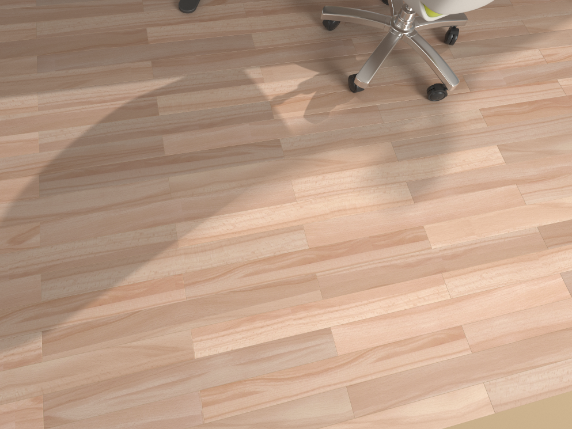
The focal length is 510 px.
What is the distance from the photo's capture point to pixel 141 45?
1937 millimetres

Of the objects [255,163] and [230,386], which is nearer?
[230,386]

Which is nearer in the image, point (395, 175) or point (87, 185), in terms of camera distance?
point (87, 185)

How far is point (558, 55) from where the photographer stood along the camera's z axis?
7.14ft

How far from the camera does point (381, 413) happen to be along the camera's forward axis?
154cm

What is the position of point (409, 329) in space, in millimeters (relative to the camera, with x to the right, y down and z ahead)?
(386, 355, 1642)

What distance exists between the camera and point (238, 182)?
5.78ft

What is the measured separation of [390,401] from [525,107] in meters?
1.28

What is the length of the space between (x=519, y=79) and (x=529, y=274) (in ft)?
2.80

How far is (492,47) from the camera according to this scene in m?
2.15

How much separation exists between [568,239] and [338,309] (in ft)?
2.90

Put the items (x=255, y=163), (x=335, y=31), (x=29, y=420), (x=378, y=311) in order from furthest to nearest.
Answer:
(x=335, y=31) > (x=255, y=163) > (x=378, y=311) > (x=29, y=420)

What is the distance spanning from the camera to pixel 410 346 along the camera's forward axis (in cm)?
162

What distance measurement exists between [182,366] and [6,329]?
20.4 inches

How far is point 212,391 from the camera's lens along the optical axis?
151cm

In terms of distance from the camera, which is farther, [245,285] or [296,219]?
[296,219]

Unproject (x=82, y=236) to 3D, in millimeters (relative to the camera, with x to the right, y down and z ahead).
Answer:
(-646, 68, 1628)

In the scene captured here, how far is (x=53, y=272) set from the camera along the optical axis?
1.58 meters

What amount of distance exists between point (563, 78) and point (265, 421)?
181 centimetres

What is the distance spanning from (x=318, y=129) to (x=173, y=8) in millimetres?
812

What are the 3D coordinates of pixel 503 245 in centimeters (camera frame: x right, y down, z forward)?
(76, 10, 179)

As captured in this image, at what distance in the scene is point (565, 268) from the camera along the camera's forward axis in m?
1.78

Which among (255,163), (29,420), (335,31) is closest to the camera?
(29,420)
